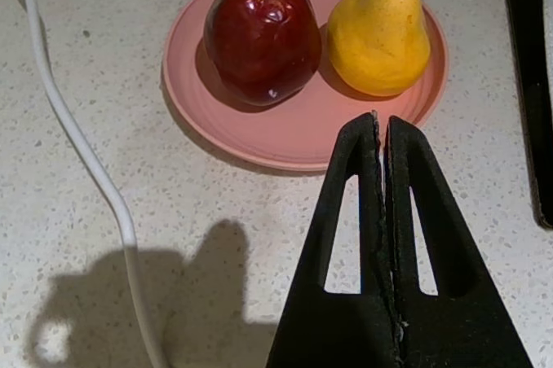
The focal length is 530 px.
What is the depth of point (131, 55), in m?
0.399
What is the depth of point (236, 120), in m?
0.366
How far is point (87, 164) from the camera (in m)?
0.347
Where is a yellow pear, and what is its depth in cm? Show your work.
Position in the image: (378, 34)
Opposite edges: (327, 35), (425, 30)
Size in pixels = sqrt((425 - 327)**2 + (35 - 30)**2) = 98 px
Real size ~ 6.5 cm
Distance from the camera = focal length * real size / size in pixels = 530 * 6.5 / 98 = 35.2 cm
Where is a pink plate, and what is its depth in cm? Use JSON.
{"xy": [280, 136], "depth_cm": 36.2}
